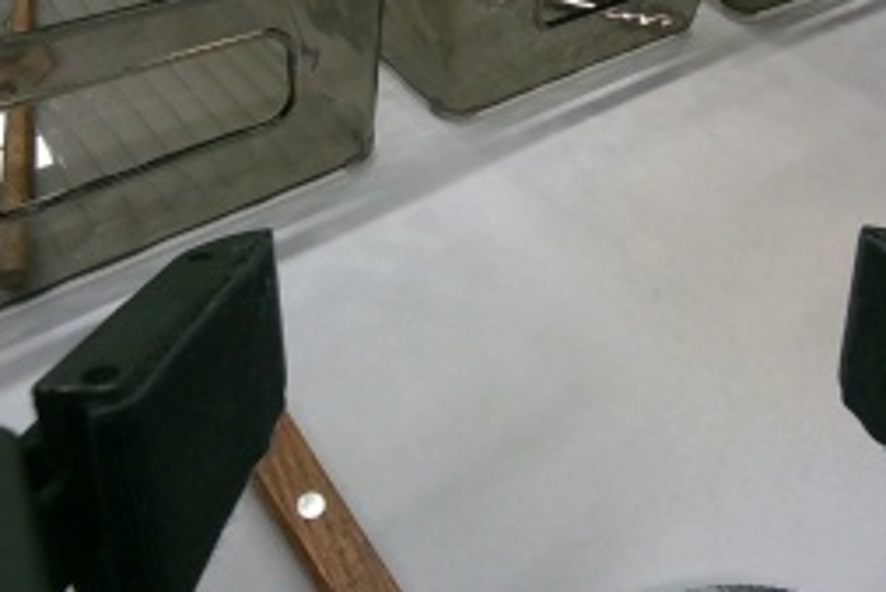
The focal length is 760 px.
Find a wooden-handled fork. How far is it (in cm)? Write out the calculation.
Pixel: (334, 551)
Endpoints: (303, 559), (356, 525)
Size in the image = √((356 − 303)² + (559 − 525)²) = 63 px
Real size ≈ 1.3 cm
Distance from the camera = focal length × real size ÷ size in the image = 760 × 1.3 ÷ 63 = 15.7 cm
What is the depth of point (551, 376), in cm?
21.1
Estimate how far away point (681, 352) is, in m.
0.224
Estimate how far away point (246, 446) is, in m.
0.086
